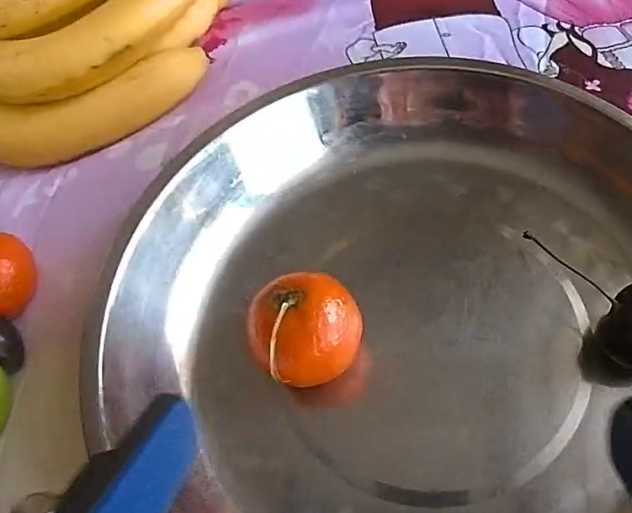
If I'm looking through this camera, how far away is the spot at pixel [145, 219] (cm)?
18.8 centimeters
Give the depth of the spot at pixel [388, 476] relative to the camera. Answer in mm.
156 millimeters
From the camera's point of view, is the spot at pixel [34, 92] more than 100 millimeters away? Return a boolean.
true
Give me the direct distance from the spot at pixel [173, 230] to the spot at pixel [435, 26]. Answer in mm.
199 millimeters
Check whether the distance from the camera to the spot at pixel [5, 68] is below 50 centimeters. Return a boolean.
true
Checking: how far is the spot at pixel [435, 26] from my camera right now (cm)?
28.3 centimeters
